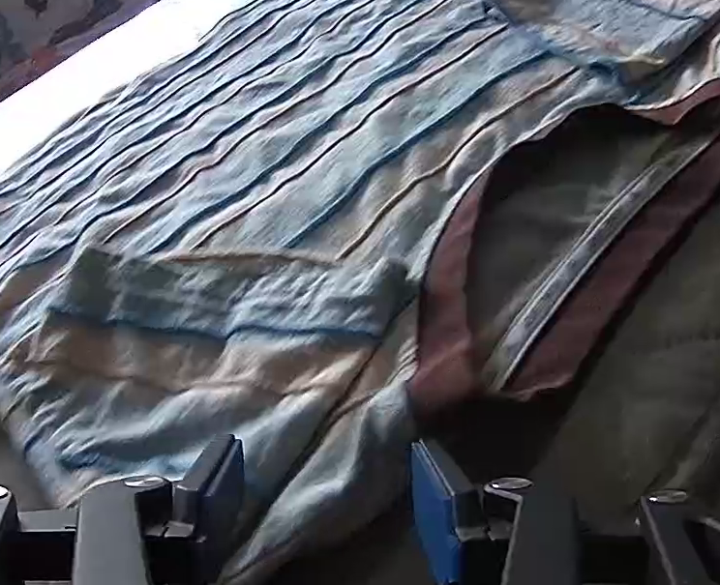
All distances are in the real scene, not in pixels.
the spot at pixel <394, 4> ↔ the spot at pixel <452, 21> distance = 6.7 cm.
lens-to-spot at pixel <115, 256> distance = 27.2 cm.
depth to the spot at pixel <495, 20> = 37.8 cm.
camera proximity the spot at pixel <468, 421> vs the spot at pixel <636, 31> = The spot at pixel <468, 421>.
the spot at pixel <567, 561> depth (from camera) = 8.1 cm.
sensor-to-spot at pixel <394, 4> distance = 44.3 cm.
